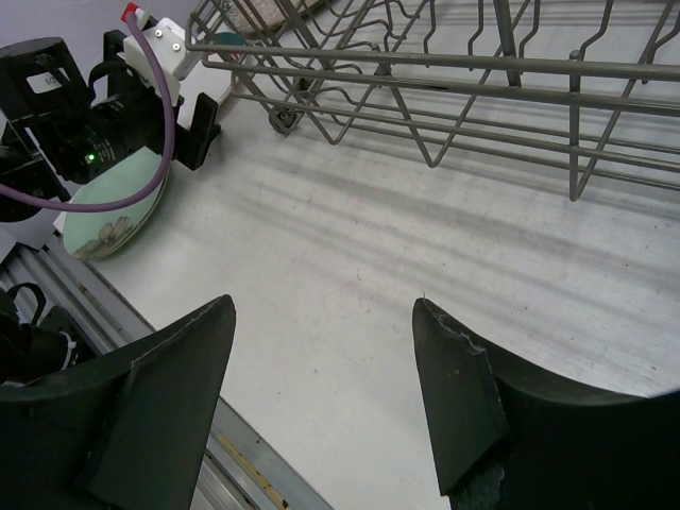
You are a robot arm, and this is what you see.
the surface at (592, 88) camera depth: 33 centimetres.
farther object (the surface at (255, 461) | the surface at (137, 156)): The surface at (137, 156).
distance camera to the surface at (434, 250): 35 centimetres.
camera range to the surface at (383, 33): 48 centimetres.
